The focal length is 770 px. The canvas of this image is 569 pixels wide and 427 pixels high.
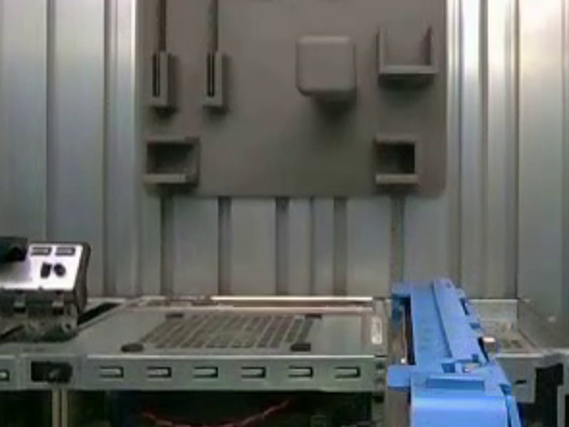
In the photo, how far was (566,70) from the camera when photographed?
1.664ft

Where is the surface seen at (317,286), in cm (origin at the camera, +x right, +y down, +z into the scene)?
(2.3, 5.0, 53.1)

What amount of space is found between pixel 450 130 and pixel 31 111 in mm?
289

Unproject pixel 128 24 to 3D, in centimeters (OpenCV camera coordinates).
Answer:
(-10.7, -13.1, 53.9)

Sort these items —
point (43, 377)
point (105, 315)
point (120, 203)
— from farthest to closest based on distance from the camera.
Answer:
point (120, 203) > point (105, 315) > point (43, 377)

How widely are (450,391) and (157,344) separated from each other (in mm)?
265

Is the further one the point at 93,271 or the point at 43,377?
the point at 93,271

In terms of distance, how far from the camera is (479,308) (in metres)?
0.503

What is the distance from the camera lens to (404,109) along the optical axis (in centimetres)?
51.3

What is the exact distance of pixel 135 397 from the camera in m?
0.529

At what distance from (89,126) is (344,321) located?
0.234 m

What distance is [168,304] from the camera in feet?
1.656

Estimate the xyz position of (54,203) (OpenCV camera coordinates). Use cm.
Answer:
(-15.6, -0.7, 55.1)

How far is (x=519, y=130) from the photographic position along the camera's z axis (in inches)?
20.12

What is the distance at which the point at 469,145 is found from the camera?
515 millimetres

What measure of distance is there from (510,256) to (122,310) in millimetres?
257

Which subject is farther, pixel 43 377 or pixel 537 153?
pixel 537 153

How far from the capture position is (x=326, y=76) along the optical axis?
0.380m

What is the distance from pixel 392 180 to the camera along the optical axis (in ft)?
1.574

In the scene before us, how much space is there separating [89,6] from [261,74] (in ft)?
0.423

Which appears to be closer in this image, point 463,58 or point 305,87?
point 305,87

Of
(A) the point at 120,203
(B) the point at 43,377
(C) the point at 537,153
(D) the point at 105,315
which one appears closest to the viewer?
(B) the point at 43,377

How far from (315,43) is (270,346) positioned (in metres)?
0.151
